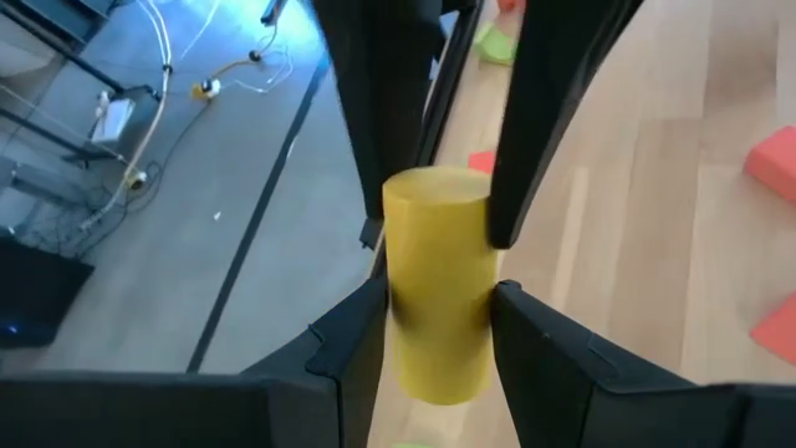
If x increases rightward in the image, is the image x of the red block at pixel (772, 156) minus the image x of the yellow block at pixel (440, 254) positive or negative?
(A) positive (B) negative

A

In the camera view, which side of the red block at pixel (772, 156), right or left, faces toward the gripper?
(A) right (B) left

B

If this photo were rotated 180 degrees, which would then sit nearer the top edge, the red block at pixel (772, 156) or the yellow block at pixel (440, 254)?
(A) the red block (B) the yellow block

B

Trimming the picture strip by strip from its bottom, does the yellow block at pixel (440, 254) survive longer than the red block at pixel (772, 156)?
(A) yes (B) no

B

